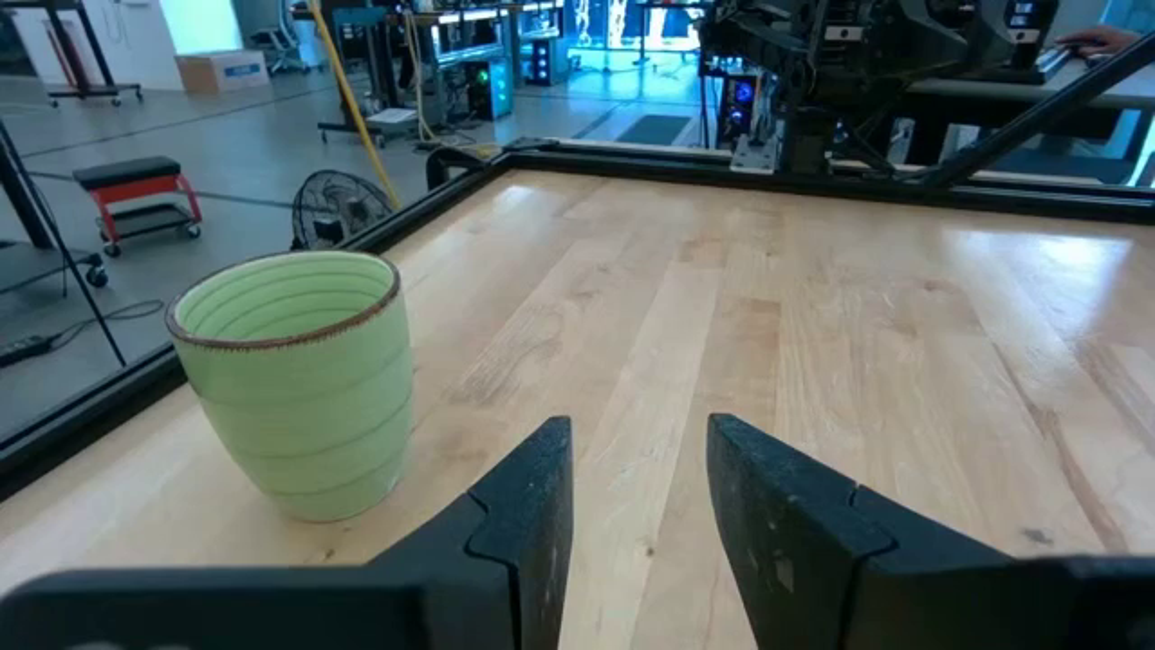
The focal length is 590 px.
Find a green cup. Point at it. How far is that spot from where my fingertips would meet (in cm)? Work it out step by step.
Where the fingertips would meet: pixel (636, 433), depth: about 11.0 cm
Green cup: pixel (334, 385), depth: about 22.1 cm
Forward = object depth - fingertip depth = 22.1 - 11.0 = 11.1 cm
Right of the fingertips: about -10.4 cm
Down from the fingertips: about 0.1 cm
Distance = sqrt(forward^2 + right^2 + down^2) = sqrt(11.1^2 + (-10.4)^2 + 0.1^2) = 15.2 cm
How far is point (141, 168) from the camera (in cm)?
277.3
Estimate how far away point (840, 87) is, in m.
0.624
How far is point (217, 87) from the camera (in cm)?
542.7
